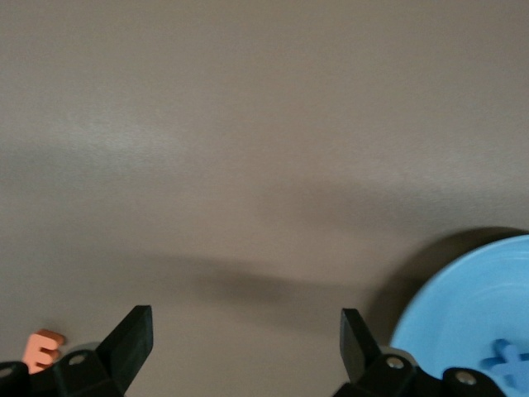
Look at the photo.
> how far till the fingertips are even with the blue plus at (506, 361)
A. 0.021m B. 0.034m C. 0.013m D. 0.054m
D.
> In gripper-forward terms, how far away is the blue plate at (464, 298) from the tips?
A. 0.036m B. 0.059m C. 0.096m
B.
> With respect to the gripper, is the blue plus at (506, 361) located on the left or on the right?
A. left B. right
B.
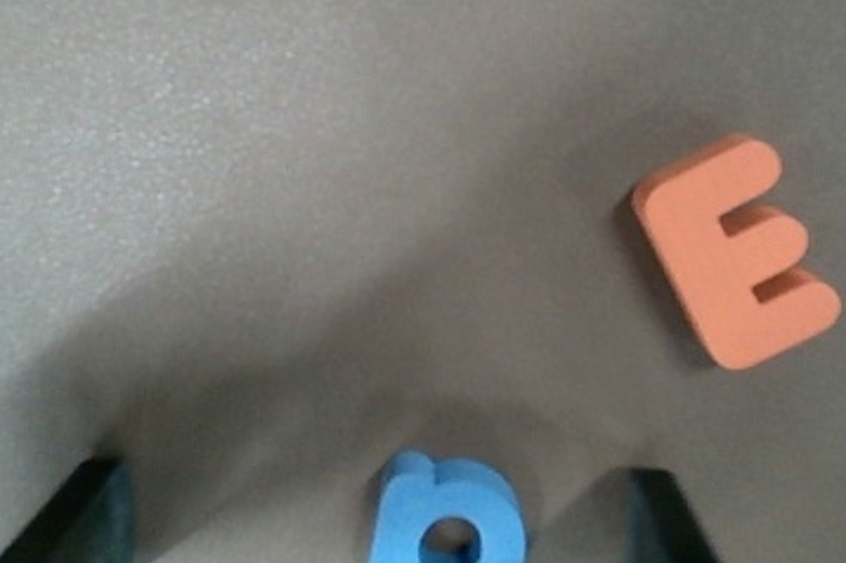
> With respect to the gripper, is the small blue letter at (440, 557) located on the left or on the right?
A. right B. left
A.
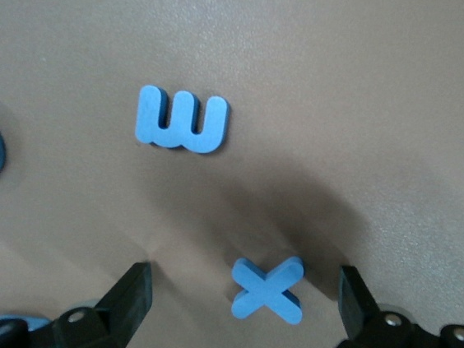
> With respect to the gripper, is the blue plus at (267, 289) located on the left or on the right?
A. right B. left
A.
